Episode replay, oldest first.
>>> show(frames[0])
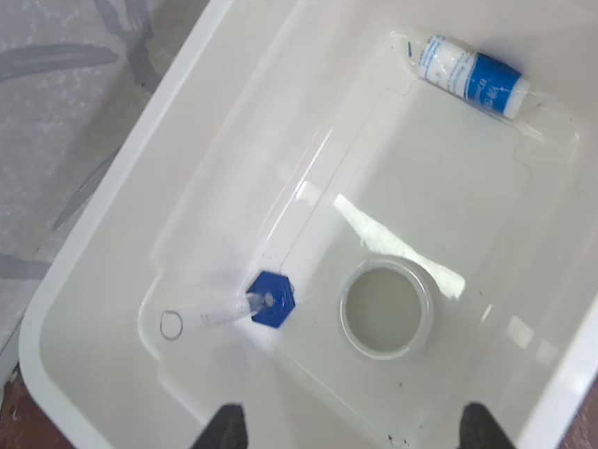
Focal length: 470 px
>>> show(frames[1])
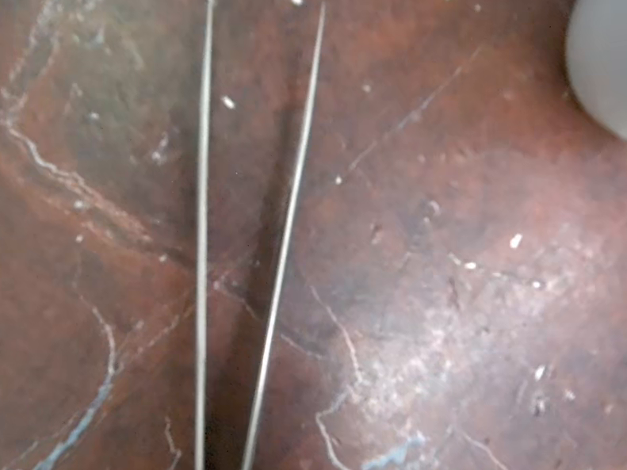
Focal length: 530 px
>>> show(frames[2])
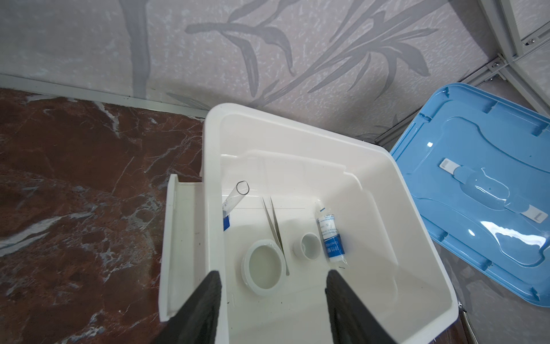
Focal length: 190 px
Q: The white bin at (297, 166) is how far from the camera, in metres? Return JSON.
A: {"answer_m": 0.320}
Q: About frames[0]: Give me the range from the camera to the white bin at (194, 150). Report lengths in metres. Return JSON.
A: {"answer_m": 0.286}
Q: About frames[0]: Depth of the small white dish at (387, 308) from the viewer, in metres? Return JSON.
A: {"answer_m": 0.347}
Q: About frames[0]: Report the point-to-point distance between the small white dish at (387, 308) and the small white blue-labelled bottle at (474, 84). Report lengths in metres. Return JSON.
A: {"answer_m": 0.168}
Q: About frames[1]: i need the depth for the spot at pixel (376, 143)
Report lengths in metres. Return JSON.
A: {"answer_m": 0.095}
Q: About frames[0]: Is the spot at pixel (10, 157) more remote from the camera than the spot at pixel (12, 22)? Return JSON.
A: {"answer": true}
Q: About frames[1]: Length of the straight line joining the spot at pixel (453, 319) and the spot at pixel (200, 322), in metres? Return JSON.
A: {"answer_m": 0.046}
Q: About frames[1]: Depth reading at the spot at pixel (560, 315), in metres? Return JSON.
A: {"answer_m": 0.103}
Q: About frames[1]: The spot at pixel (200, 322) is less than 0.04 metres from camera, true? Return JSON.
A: {"answer": false}
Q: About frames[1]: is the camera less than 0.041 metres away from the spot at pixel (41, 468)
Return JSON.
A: {"answer": false}
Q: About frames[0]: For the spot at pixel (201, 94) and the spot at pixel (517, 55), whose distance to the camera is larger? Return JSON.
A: {"answer": "spot at pixel (517, 55)"}
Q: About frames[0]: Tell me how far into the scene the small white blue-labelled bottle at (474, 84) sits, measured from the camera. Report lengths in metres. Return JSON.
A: {"answer_m": 0.331}
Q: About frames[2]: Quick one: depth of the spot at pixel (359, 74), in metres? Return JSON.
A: {"answer_m": 0.461}
